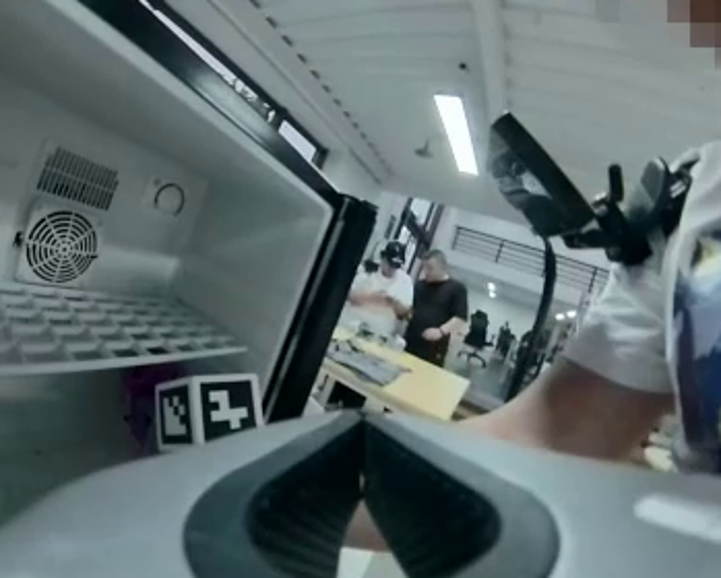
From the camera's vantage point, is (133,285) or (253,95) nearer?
(133,285)

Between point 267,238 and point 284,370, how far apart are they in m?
0.16

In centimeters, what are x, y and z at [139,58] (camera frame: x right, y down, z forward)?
(-10.8, -11.0, 10.8)

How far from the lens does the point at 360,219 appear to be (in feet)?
1.15

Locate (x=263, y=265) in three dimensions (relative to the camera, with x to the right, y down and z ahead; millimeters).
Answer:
(-116, -28, 361)

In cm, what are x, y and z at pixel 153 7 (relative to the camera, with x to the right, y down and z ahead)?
(-147.0, -198.0, 144.9)

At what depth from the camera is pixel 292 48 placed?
2.20m

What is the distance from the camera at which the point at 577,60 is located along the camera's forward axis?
4.368 feet

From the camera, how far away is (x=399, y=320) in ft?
7.51

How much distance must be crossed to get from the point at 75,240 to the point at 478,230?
4.51m

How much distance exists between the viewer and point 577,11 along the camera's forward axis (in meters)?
1.03

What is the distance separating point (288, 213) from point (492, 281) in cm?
439.9

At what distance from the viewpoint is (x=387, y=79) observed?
88.84 inches

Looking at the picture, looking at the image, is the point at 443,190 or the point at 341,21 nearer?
the point at 341,21

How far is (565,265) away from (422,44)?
11.644ft

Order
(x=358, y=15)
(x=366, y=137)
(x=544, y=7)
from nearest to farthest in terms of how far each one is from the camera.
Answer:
(x=544, y=7) → (x=358, y=15) → (x=366, y=137)

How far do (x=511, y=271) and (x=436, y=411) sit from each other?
3.51 metres

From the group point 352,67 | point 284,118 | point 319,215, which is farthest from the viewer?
point 284,118

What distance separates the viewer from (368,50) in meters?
1.98

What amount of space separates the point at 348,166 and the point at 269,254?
11.830 ft

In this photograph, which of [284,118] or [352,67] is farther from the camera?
[284,118]

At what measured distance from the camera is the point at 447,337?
2177mm

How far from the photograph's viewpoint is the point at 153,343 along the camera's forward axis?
9.99 inches
